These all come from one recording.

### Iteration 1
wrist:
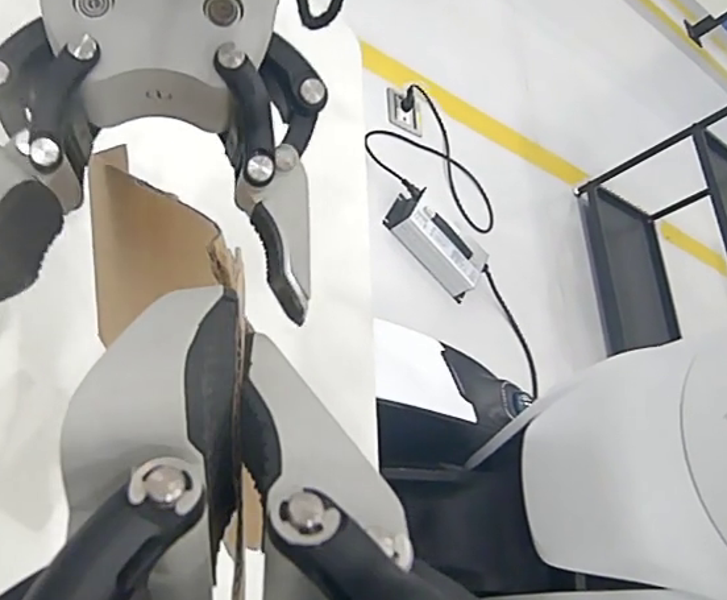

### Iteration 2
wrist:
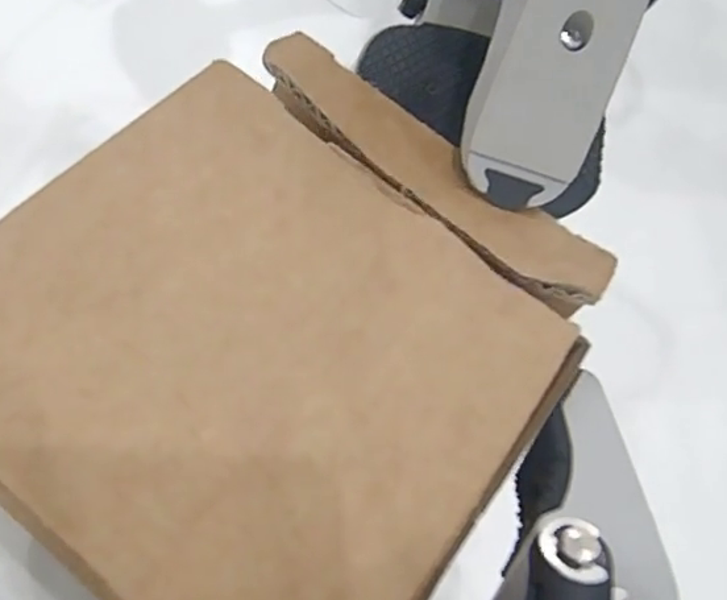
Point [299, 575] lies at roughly 8 cm from the camera.
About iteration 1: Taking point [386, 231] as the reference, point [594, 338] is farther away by 40 cm.
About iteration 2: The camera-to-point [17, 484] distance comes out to 7 cm.
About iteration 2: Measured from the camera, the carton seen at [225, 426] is 8 cm away.
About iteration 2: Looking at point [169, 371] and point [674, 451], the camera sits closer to point [169, 371].
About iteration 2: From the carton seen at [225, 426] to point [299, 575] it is 2 cm.
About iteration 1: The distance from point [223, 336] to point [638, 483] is 47 cm.
